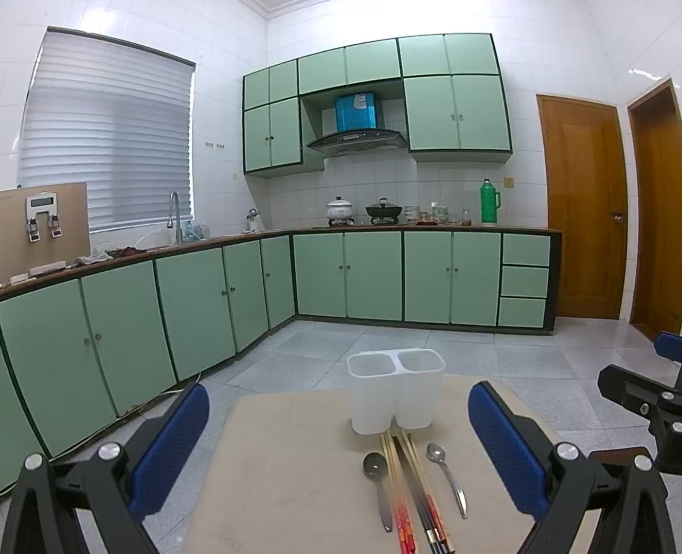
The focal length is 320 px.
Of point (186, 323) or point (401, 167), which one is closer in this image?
point (186, 323)

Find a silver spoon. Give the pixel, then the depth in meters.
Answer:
(460, 498), 0.307 meters

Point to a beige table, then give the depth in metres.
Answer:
(286, 526), 0.287 metres

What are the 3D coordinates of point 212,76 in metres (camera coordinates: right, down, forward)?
(-1.132, -1.805, 2.230)

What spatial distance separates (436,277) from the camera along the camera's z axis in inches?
87.12

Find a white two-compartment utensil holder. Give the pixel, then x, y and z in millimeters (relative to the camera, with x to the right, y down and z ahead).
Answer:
(394, 390), at (82, 171, 451)

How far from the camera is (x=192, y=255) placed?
159.4 centimetres

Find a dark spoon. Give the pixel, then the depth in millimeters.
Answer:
[378,482], 359 millimeters

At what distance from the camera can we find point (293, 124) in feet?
8.216

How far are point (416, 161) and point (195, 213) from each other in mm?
1899

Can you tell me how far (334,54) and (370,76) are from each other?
428 mm

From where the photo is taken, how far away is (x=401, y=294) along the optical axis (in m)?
2.345

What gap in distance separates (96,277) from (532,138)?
3.127 m

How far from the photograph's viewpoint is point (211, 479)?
361mm

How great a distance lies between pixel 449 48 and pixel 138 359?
2898 mm

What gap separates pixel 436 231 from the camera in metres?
2.147

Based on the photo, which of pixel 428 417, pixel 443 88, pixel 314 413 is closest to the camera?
pixel 428 417

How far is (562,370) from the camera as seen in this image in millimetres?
1454

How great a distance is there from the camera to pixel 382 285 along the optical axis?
2.391 metres

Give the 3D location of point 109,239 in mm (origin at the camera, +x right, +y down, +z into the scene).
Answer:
(-1434, -259, 1565)

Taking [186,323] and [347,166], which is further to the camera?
[347,166]
